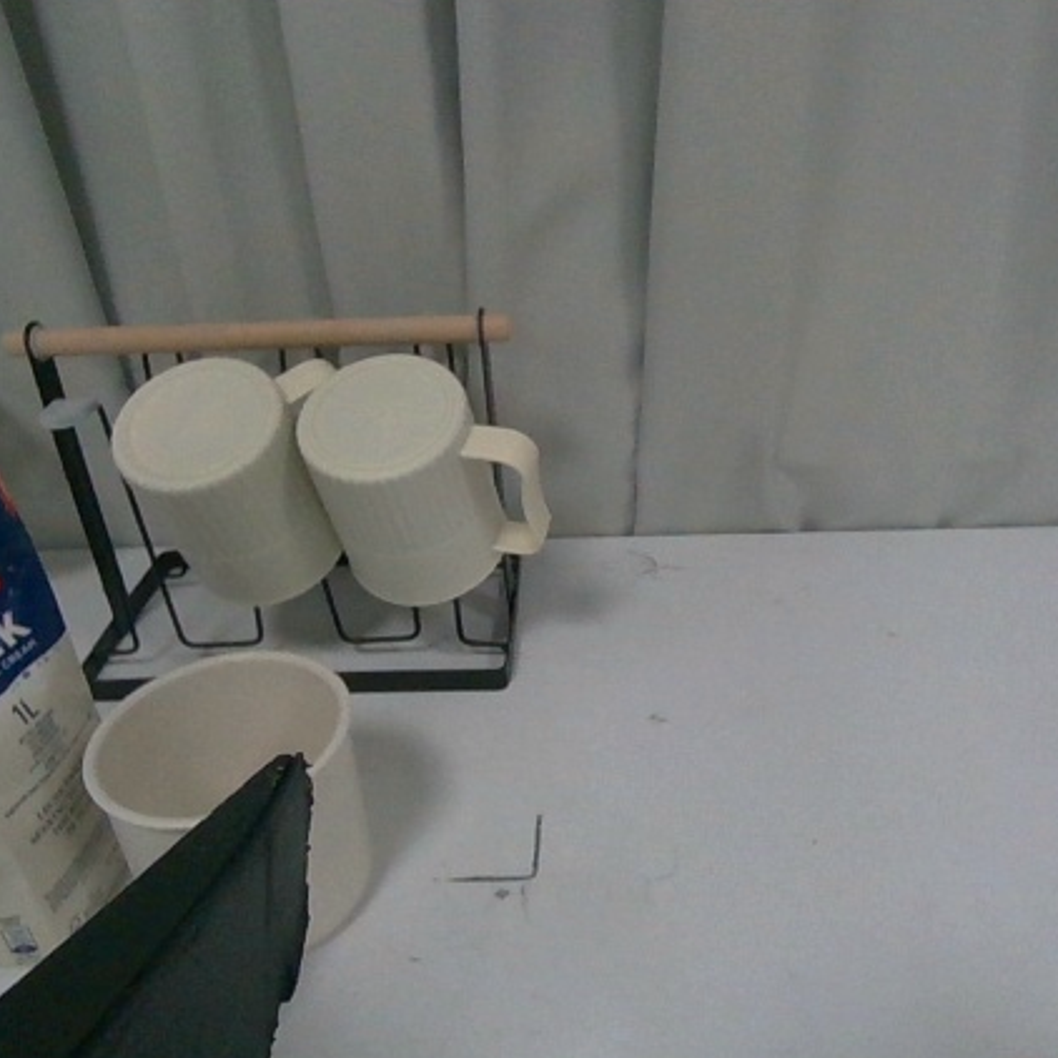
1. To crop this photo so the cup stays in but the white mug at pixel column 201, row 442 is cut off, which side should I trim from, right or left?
left
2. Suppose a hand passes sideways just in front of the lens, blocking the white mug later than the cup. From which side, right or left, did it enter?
right
